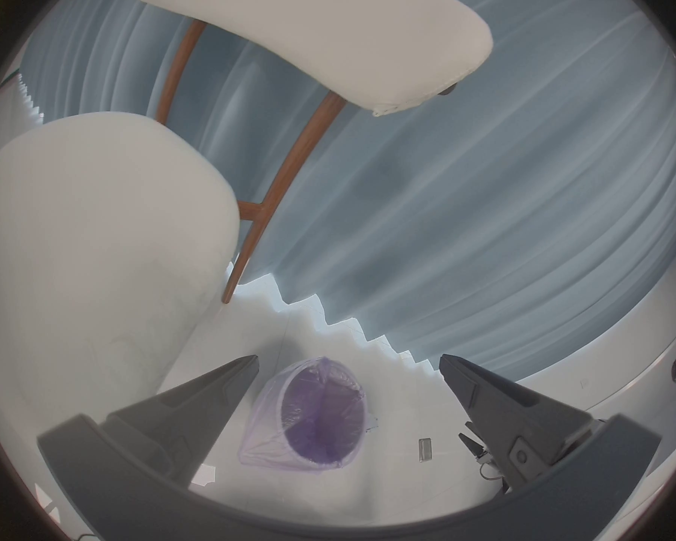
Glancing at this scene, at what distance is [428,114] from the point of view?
283 millimetres

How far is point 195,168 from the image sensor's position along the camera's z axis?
0.20 meters

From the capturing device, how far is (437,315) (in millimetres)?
688

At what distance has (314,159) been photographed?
0.32 meters

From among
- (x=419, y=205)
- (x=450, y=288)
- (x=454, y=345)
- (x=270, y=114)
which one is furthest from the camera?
(x=454, y=345)

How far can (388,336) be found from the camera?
0.83m

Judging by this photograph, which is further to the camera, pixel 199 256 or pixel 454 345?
pixel 454 345

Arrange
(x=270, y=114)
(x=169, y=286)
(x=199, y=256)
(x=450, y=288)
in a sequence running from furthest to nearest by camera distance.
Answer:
(x=450, y=288)
(x=270, y=114)
(x=199, y=256)
(x=169, y=286)

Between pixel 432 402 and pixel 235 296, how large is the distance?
3.661 ft

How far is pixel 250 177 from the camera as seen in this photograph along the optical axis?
414mm

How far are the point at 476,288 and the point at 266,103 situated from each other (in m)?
0.73

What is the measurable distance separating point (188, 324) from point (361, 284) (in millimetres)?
518

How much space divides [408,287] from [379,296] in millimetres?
147

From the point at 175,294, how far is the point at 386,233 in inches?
19.12

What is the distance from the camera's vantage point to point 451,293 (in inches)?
22.76

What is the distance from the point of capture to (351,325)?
2.765 feet

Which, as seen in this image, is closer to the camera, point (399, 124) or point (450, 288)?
point (399, 124)

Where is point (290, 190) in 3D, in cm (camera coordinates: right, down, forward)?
(-9.4, -15.6, 35.8)

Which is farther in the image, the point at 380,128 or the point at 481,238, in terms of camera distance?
the point at 481,238

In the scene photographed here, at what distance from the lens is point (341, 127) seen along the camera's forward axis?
0.27 metres

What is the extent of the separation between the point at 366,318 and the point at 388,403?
39.1 centimetres

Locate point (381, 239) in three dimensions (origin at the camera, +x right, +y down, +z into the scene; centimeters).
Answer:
(12.4, -8.7, 54.0)

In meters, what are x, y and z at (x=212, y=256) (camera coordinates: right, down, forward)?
(-0.125, -0.014, 0.174)
